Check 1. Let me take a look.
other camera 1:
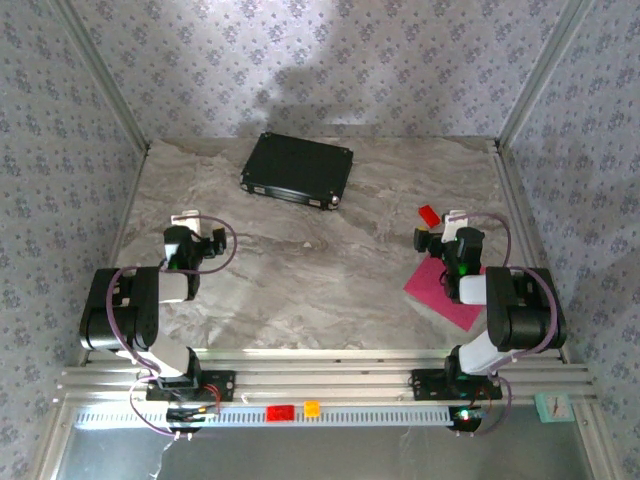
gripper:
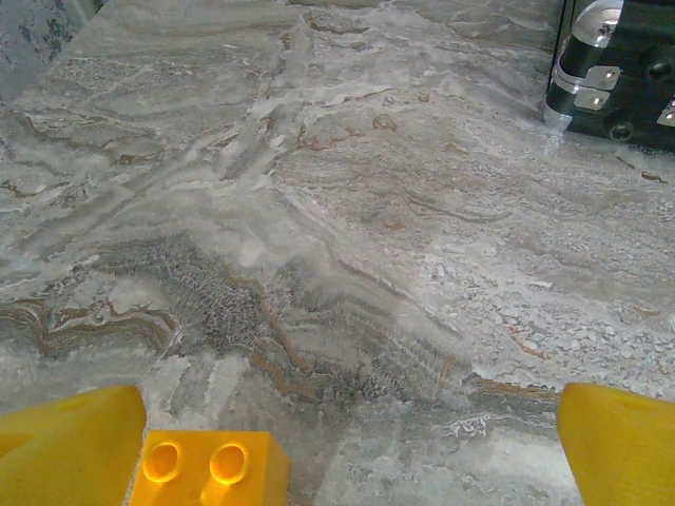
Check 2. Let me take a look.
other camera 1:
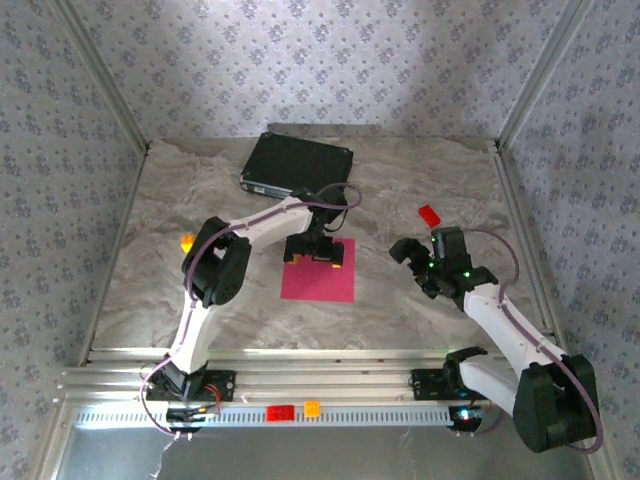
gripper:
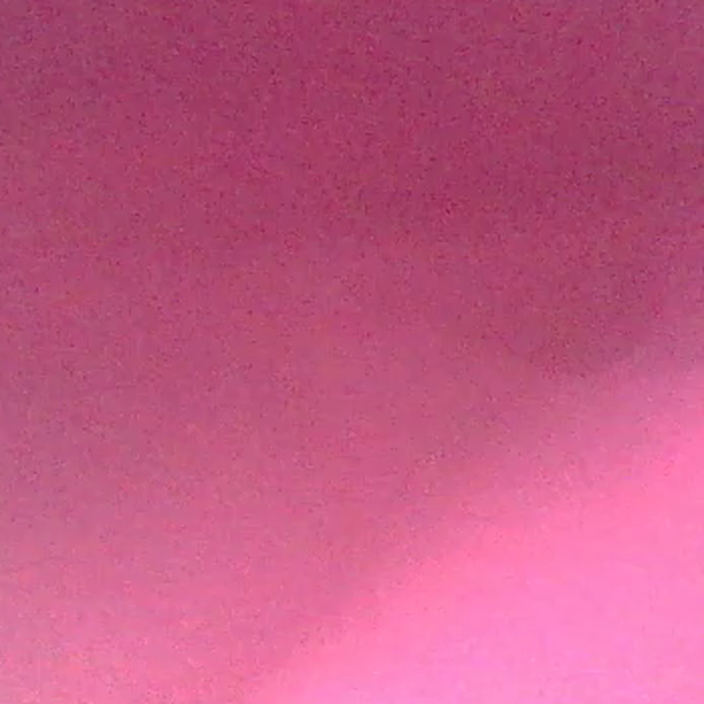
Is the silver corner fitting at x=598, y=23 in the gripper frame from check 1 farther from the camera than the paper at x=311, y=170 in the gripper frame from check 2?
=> Yep
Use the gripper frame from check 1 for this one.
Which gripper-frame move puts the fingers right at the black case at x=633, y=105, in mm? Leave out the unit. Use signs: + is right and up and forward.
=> (+136, +51, +140)
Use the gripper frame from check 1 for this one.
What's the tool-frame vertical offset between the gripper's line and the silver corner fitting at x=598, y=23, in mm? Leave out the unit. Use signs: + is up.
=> +85
